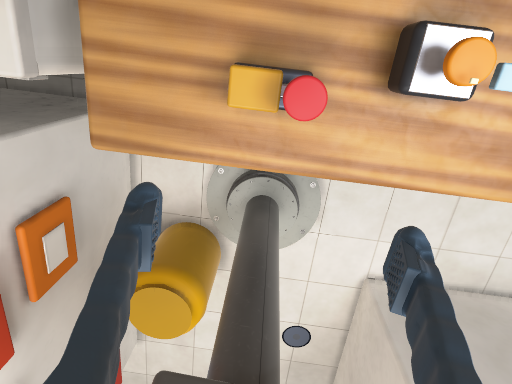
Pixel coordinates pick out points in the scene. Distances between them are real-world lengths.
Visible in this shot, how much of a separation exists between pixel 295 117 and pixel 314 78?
0.05 m

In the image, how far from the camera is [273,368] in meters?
0.62

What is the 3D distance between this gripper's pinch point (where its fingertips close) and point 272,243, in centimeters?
87.4

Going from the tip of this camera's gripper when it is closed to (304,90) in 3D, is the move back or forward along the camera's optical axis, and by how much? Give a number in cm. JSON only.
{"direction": "forward", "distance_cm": 18.4}

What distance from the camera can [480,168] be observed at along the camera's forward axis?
0.51 metres

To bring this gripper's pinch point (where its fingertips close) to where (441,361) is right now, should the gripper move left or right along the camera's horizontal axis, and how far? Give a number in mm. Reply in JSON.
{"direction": "right", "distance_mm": 45}

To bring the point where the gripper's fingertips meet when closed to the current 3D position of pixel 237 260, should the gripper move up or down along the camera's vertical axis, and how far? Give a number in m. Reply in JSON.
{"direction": "down", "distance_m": 0.186}

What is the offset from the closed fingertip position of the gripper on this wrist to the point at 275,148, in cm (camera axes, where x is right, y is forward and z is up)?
(2.2, 34.5, 9.3)

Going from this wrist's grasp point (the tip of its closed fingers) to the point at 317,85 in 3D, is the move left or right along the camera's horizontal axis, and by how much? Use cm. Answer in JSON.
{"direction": "right", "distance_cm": 5.9}

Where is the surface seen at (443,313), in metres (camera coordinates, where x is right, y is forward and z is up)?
(0.068, 0.113, -0.044)

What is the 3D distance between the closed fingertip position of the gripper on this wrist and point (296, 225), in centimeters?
136.1

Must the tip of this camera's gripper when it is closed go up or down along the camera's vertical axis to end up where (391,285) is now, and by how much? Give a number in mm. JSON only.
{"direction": "down", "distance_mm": 24}

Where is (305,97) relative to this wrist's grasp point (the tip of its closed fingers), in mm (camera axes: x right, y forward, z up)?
(46, 187, 129)

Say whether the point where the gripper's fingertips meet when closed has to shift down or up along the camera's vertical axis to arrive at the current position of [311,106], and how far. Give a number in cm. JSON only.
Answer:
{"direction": "up", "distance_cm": 12.0}

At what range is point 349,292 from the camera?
1.70 meters

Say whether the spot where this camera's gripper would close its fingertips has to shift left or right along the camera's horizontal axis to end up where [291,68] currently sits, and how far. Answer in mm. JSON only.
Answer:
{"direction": "right", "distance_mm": 43}

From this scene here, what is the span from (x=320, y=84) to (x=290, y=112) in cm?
4.5

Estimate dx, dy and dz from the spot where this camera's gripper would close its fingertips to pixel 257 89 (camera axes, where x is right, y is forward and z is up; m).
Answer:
(-0.009, 0.234, 0.154)

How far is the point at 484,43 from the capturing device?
1.115 ft

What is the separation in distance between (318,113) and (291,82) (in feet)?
0.16
